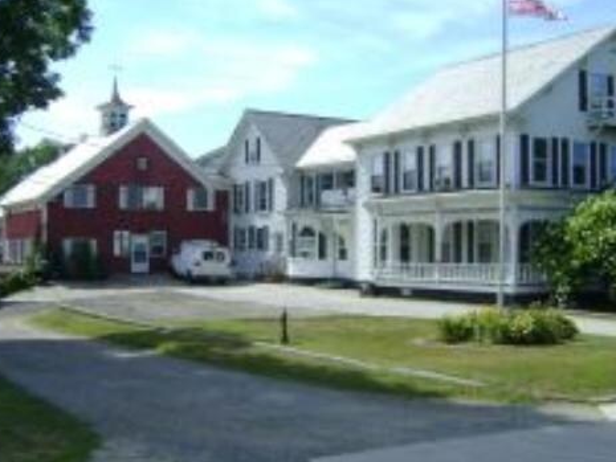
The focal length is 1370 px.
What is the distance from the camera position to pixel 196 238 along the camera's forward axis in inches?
2816

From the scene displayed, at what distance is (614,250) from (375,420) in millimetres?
25941

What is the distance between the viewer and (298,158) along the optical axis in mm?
67436

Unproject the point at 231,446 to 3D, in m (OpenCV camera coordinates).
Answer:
(-0.85, 2.40, 15.16)

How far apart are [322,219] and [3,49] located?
106 ft

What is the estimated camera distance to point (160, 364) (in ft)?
84.6

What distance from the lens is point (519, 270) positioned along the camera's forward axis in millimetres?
46053

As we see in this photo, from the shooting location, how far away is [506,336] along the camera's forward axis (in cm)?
2733

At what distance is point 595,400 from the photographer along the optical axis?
66.2 feet

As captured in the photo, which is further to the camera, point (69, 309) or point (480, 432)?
point (69, 309)

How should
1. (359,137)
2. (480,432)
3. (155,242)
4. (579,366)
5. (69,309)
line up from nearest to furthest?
(480,432) < (579,366) < (69,309) < (359,137) < (155,242)

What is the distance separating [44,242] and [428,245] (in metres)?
21.5

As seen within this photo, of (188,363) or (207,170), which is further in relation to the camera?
(207,170)

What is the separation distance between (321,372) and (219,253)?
4145 cm

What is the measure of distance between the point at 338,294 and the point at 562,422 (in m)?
36.2

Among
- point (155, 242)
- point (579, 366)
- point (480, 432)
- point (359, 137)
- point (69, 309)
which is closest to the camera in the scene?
point (480, 432)

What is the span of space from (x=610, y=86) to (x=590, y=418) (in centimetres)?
3361

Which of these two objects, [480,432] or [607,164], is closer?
[480,432]

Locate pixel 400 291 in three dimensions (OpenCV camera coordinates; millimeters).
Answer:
(3565, 2343, 52527)

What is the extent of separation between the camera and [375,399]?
20227 mm

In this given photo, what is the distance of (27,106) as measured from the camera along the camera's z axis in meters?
33.6

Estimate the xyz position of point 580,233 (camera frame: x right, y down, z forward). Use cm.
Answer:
(861, 8, 4316)

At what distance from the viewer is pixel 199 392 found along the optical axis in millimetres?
20832
